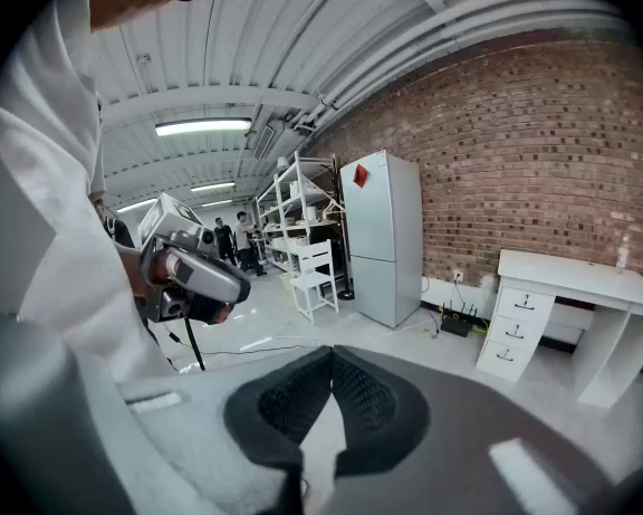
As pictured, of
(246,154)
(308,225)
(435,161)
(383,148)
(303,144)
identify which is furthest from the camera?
(246,154)

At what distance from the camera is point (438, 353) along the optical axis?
41.84 inches

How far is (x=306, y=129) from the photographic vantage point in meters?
2.388

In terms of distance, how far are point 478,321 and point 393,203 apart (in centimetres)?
138.2

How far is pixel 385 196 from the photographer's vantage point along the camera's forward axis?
1.184 meters

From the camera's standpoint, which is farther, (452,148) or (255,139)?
(255,139)

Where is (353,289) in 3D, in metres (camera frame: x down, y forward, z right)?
(0.462, 2.355, 0.451)

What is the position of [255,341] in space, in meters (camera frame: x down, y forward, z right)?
(0.885, 1.637, -0.715)

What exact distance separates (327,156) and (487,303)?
286.6 cm

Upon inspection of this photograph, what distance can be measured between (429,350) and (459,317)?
558mm

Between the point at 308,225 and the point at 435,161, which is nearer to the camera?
the point at 435,161

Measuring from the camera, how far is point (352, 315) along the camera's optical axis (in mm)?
1841

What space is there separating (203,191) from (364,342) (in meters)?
6.153

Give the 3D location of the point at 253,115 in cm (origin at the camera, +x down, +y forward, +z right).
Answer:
(-225.3, 216.6, -110.0)

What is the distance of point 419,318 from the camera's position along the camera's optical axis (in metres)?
1.533

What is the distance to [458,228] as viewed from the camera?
125.2 centimetres

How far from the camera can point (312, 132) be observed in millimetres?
2427

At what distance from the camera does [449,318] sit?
4.357 ft

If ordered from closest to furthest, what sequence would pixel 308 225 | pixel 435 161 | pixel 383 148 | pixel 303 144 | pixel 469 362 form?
pixel 469 362
pixel 435 161
pixel 383 148
pixel 308 225
pixel 303 144

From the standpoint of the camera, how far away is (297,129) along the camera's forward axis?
235.8 cm

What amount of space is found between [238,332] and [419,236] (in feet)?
7.384

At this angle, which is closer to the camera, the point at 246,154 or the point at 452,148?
the point at 452,148

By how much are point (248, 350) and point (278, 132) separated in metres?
3.176
